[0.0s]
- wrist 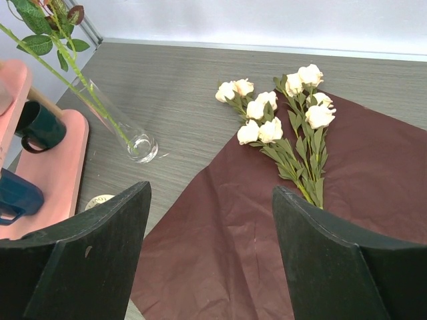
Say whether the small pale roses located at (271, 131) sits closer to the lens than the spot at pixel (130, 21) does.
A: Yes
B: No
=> A
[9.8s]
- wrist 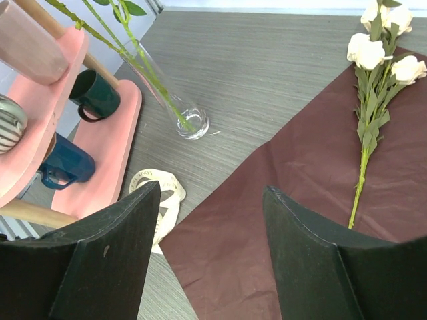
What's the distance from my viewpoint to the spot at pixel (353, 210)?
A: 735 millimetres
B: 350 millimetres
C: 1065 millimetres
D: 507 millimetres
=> B
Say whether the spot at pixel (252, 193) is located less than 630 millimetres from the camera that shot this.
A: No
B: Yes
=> B
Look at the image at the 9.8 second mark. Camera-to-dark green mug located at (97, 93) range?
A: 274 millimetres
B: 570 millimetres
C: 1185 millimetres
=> B
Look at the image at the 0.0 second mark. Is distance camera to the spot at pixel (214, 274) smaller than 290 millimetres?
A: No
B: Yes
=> A
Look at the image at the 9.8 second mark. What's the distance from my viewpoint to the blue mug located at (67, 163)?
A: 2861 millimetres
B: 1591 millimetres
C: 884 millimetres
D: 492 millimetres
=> D
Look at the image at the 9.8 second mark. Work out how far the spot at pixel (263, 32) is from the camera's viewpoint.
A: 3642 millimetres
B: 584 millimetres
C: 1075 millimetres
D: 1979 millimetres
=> B
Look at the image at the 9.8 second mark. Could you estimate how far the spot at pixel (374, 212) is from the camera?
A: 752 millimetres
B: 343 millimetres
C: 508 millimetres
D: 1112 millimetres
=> B
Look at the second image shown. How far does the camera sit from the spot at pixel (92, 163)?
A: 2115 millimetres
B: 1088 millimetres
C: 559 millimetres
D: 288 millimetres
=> C
